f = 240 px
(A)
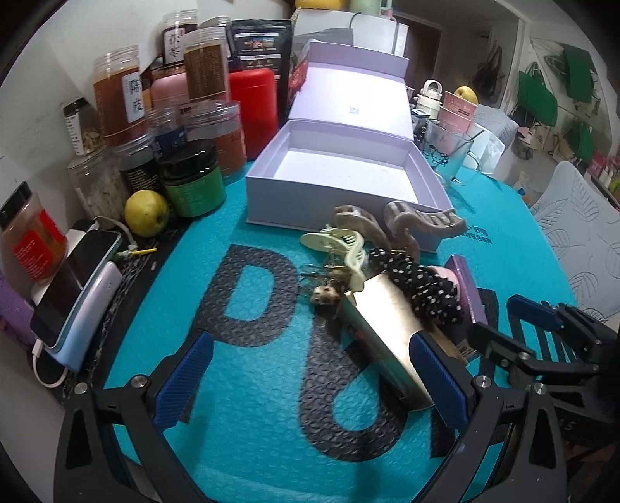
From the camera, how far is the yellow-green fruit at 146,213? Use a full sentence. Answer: Measured from the camera, the yellow-green fruit at 146,213 is 0.208 m away.
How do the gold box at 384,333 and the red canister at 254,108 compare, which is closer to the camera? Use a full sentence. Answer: Between the gold box at 384,333 and the red canister at 254,108, the one closer to the camera is the gold box.
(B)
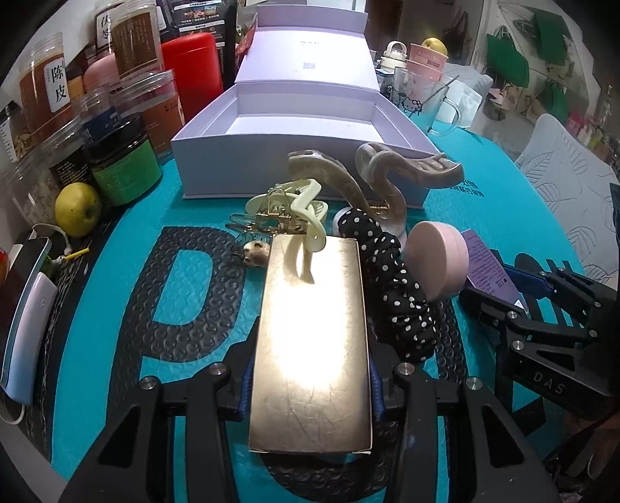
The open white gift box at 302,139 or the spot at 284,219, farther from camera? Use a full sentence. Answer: From the camera's viewpoint, the farther of the open white gift box at 302,139 and the spot at 284,219 is the open white gift box at 302,139.
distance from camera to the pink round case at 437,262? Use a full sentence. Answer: Looking through the camera, the pink round case at 437,262 is about 0.116 m away.
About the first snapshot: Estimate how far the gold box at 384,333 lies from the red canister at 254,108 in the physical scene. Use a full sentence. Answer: Going straight from the red canister at 254,108 to the gold box at 384,333 covers 0.343 m.
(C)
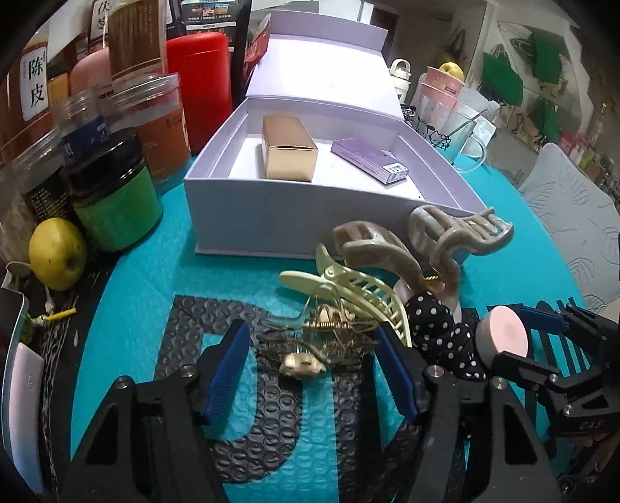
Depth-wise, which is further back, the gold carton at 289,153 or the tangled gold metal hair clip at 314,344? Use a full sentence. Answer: Of the pair the gold carton at 289,153 and the tangled gold metal hair clip at 314,344, the one farther out is the gold carton.
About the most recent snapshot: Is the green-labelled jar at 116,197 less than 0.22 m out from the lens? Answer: yes
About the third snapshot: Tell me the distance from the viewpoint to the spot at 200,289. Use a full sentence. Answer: Measured from the camera, the spot at 200,289 is 0.136 m away.
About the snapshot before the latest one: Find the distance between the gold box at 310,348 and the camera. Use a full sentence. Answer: The gold box at 310,348 is at a depth of 0.087 m.
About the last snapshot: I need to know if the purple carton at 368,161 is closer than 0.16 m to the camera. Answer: no
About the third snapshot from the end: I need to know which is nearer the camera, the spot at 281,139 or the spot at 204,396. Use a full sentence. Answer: Of the spot at 281,139 and the spot at 204,396, the camera is closer to the spot at 204,396.
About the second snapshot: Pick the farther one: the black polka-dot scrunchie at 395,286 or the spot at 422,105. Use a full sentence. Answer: Between the black polka-dot scrunchie at 395,286 and the spot at 422,105, the one lying at greater depth is the spot at 422,105.
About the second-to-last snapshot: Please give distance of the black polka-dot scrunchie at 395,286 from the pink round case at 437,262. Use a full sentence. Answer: The pink round case at 437,262 lies at a distance from the black polka-dot scrunchie at 395,286 of about 0.027 m.
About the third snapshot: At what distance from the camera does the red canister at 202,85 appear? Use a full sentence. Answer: From the lens, the red canister at 202,85 is about 0.185 m away.
